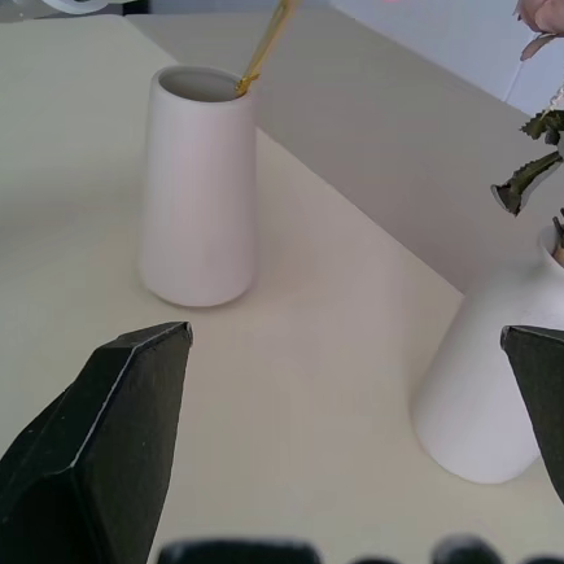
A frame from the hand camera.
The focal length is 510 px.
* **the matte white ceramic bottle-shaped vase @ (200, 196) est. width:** 6.5 centimeters
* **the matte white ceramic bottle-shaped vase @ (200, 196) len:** 14.7 centimeters
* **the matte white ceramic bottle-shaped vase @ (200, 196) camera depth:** 29.3 centimeters
